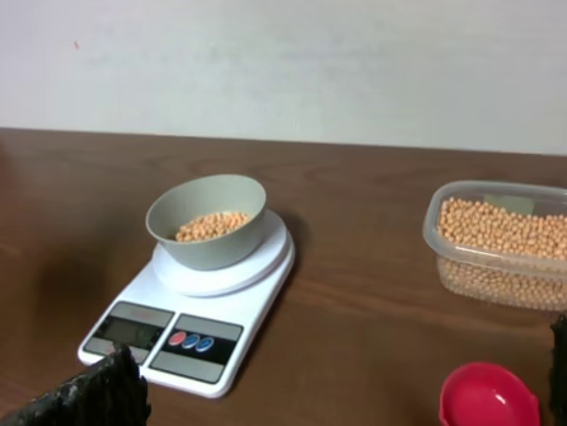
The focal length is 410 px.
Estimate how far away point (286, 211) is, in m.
0.541
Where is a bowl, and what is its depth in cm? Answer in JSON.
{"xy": [218, 192], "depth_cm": 45.7}
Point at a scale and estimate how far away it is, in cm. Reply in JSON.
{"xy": [187, 313], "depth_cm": 38.2}
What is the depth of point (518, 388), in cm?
28.4
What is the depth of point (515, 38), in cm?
52.5
